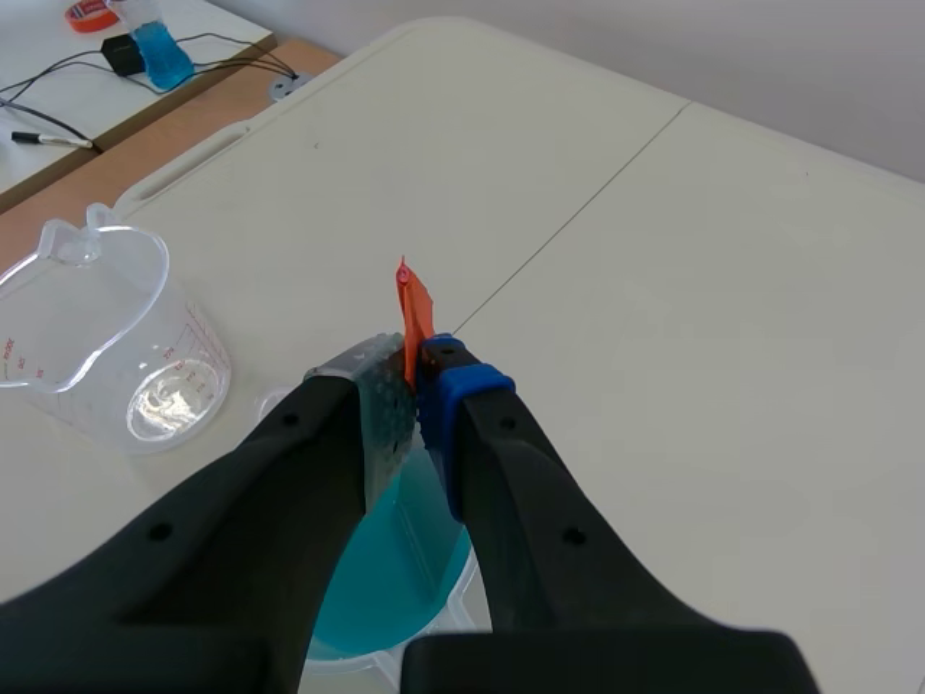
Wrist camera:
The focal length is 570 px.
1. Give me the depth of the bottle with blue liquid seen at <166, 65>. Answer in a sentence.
The camera is separated from the bottle with blue liquid seen at <166, 65> by 85.9 cm.
